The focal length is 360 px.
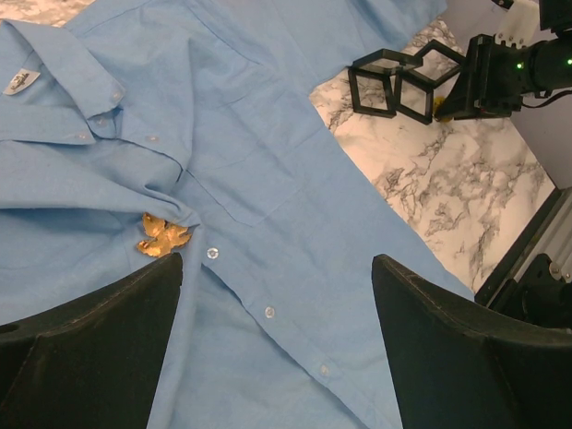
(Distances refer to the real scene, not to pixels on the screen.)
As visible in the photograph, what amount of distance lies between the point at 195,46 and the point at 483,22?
21.18 inches

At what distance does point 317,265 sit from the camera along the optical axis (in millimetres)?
417

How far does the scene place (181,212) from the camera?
0.999 ft

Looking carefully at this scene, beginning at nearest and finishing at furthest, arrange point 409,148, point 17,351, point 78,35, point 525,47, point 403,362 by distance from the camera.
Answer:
point 17,351
point 403,362
point 78,35
point 525,47
point 409,148

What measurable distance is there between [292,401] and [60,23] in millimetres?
458

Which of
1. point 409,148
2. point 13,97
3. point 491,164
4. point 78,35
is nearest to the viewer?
point 13,97

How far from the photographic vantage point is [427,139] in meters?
0.552

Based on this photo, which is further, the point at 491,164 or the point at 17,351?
the point at 491,164

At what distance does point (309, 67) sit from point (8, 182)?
1.187ft

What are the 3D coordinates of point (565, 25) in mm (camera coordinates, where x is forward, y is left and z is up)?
(378, -297, 201)

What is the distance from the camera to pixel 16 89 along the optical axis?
1.106ft

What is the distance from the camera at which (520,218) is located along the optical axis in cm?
59.4

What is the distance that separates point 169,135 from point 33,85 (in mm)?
131

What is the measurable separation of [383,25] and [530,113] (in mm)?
340

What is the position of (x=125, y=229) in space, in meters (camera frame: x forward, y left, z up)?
(0.302, 0.134, -0.012)

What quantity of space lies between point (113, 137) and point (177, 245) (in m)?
0.130

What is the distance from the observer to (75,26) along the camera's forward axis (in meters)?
0.376

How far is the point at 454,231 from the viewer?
20.68 inches

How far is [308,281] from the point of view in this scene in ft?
1.337

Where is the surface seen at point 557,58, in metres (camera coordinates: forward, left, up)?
(0.384, -0.295, 0.169)

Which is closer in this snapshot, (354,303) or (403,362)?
(403,362)

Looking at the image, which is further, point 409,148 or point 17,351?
point 409,148

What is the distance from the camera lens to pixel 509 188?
602mm
